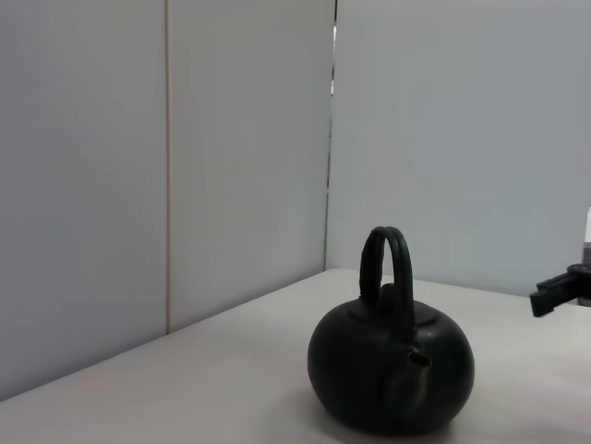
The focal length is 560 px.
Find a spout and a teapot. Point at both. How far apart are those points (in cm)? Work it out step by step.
Spout: pixel (404, 393), depth ≈ 41.0 cm
Teapot: pixel (391, 361), depth ≈ 41.3 cm
Offset across the image ≈ 2.4 cm
Depth offset = 41.3 - 41.0 = 0.3 cm
Total distance = √(offset across the image² + depth offset²) = √(2.4² + 0.3²) = 2.4 cm
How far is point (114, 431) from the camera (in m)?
0.44
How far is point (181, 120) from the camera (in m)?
0.64
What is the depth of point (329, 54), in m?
0.94
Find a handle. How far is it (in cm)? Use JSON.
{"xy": [399, 304], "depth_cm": 42.9}
